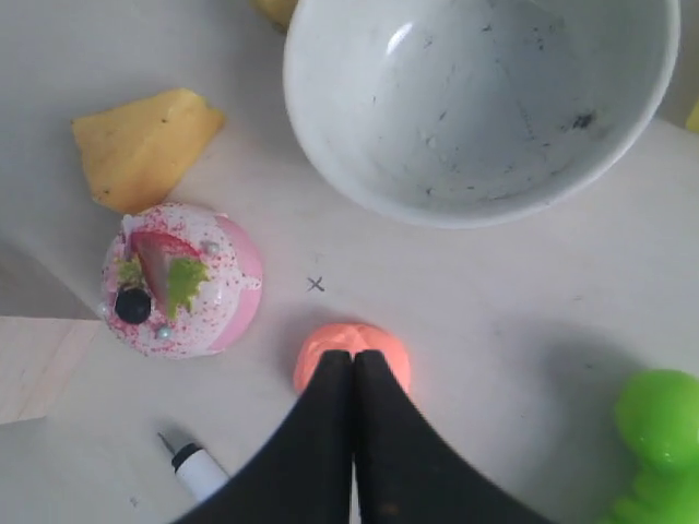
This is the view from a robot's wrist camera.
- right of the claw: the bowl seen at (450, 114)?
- yes
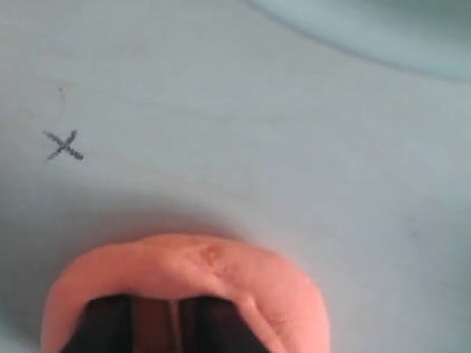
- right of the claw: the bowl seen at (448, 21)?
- yes
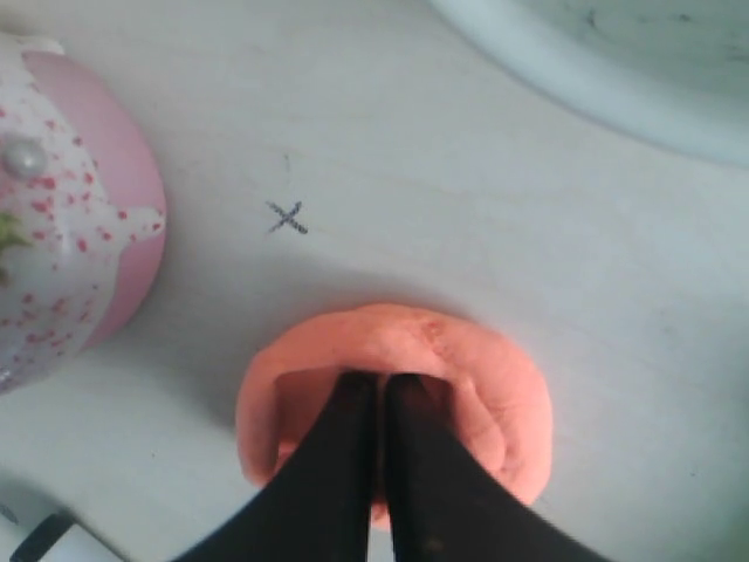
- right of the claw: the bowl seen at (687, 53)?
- yes
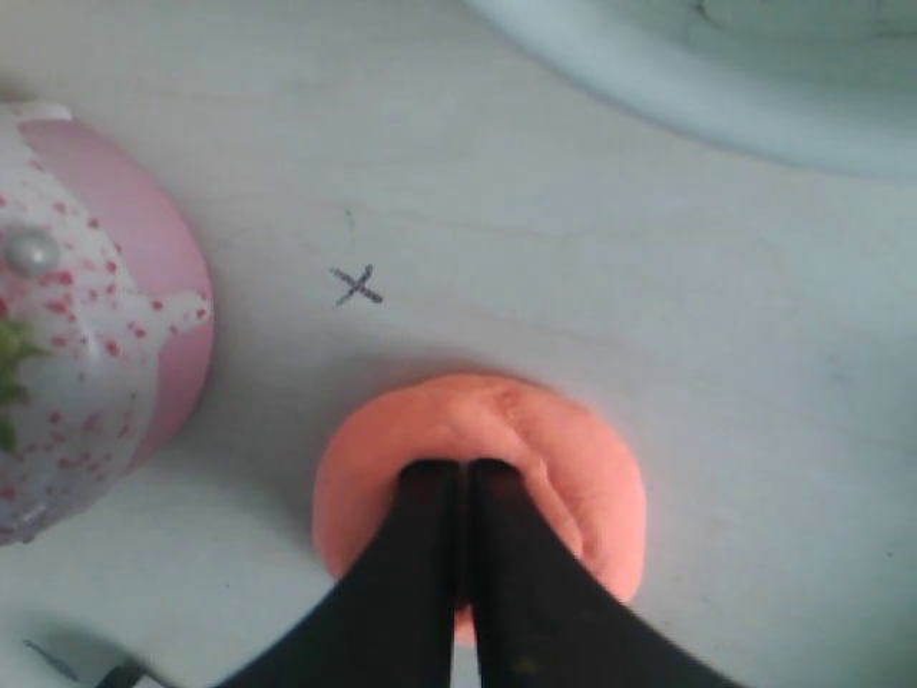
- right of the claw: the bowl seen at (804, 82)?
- yes
